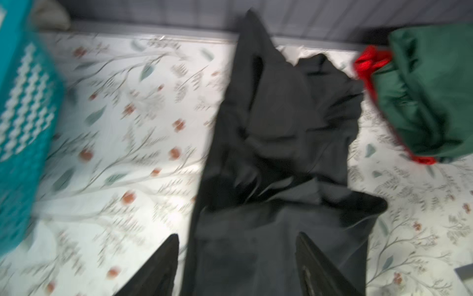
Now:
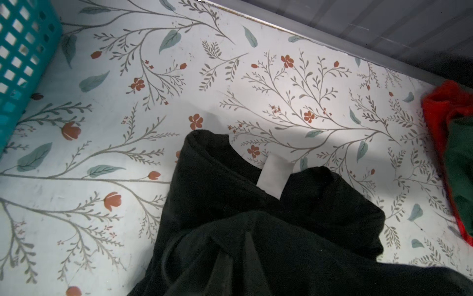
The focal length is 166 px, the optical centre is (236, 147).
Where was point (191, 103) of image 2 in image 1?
[172, 113]
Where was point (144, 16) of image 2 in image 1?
[122, 61]
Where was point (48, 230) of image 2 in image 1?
[84, 231]
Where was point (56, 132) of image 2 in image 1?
[74, 159]
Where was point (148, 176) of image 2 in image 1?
[151, 174]
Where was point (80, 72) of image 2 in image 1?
[84, 111]
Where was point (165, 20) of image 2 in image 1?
[138, 59]
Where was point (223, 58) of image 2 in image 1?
[189, 75]
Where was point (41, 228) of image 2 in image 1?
[78, 231]
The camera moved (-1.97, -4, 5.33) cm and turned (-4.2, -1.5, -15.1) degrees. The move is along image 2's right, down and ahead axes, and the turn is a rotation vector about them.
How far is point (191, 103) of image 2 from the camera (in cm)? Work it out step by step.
In image 1: (172, 113)
Lens distortion: small
With the camera's turn undone = (172, 113) rotated by (4.2, 1.5, 15.1) degrees = (188, 85)
Disparity in y = 85 - 103 = -18 px
Pixels from centre = 85 - 147 = -62 px
Depth = (focal length * move down - pixels from centre * move ahead) / disparity = (166 * (-4) - (-62) * 5.33) / (-18) = (-664 - (-330.46)) / (-18) = -333.54 / (-18) = 18.5 cm
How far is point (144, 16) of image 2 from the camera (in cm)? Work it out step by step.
In image 1: (122, 61)
Lens distortion: small, but non-square pixels can throw off triangulation
Depth: about 18.9 cm
